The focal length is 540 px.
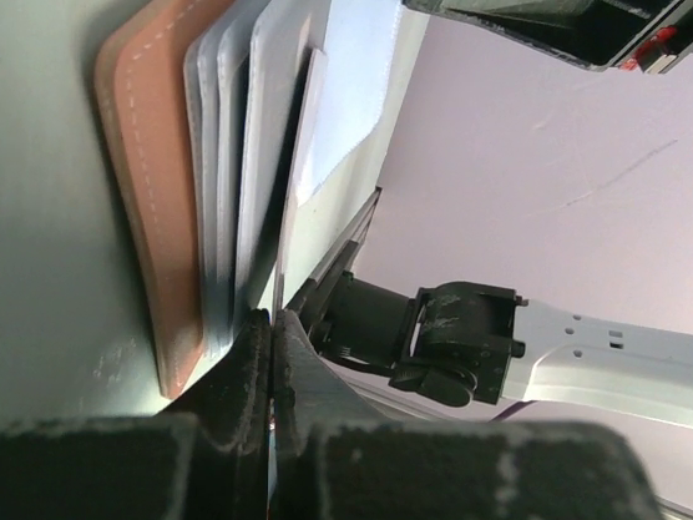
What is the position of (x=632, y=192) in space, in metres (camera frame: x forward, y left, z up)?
(0.677, -0.334, 0.080)

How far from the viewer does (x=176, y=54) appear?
0.073 meters

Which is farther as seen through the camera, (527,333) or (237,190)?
(527,333)

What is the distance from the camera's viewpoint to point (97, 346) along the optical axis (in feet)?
0.295

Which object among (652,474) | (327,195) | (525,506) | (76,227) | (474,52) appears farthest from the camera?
(652,474)

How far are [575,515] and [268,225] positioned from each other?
0.108 meters

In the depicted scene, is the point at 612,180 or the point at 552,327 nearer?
the point at 552,327

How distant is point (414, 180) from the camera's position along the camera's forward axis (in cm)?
72.1

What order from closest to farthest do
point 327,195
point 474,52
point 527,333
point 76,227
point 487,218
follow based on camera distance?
1. point 76,227
2. point 327,195
3. point 527,333
4. point 474,52
5. point 487,218

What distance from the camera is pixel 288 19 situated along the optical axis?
9.3 centimetres

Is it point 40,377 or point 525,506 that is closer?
point 525,506

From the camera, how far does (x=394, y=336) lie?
419 millimetres

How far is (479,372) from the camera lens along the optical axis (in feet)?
1.305

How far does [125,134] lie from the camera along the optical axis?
0.222ft

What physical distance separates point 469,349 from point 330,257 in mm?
123

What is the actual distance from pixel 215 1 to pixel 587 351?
37.3 centimetres

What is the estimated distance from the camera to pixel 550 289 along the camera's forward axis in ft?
2.393

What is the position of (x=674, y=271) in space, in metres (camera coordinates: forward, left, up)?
(0.694, -0.390, -0.013)

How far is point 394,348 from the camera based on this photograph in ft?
1.371

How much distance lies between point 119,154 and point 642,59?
20.5cm

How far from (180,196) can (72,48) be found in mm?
34

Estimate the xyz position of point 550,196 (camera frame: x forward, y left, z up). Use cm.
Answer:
(69.6, -24.8, 7.9)

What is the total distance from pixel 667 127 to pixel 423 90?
275 mm
